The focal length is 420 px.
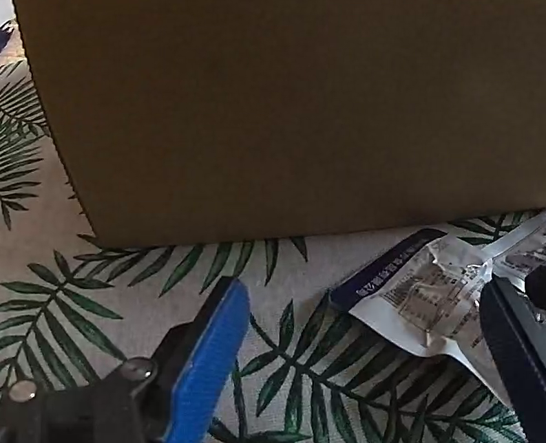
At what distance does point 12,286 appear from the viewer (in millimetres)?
169

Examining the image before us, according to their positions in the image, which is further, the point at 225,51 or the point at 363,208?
the point at 363,208

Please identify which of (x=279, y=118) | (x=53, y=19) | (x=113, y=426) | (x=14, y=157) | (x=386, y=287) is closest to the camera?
(x=113, y=426)

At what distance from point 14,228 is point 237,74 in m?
0.153

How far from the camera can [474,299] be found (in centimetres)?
14.5

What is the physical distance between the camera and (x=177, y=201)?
16.1 cm

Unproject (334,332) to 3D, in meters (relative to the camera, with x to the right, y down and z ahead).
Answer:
(0.022, 0.043, 0.157)

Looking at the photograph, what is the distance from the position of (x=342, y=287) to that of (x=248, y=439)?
7.2 cm

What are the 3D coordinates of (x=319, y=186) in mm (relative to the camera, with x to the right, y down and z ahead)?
(18, -14, 161)

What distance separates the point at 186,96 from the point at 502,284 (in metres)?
0.105

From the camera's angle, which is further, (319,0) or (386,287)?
(386,287)

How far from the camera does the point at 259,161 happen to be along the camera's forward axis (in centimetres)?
14.8

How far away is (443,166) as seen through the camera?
157 mm

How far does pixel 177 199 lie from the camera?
160 mm

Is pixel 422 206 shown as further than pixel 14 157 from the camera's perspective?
No

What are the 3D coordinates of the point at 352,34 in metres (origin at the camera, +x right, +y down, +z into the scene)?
(0.021, -0.053, 0.109)

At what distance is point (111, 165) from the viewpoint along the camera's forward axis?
0.472 feet

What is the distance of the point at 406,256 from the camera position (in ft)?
0.562

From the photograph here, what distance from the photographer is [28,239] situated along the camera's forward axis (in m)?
0.187

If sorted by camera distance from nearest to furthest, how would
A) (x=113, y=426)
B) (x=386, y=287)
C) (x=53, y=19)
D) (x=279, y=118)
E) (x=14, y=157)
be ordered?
(x=113, y=426), (x=53, y=19), (x=279, y=118), (x=386, y=287), (x=14, y=157)

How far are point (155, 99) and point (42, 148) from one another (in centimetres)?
15.3

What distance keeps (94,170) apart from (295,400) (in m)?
0.107

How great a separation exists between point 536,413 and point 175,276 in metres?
0.143
